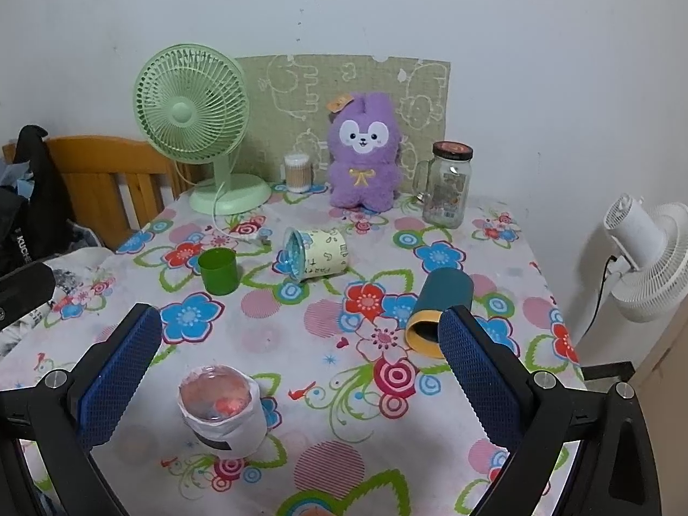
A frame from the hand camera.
Which way should the wrist camera pan, left or right, to push the small green cup located at (218, 271) out of the image soonest?
right

Which way, left or right, should you tell someone standing behind the camera and facing the same way to turn so the small green cup located at (218, 271) is straight ahead?
left

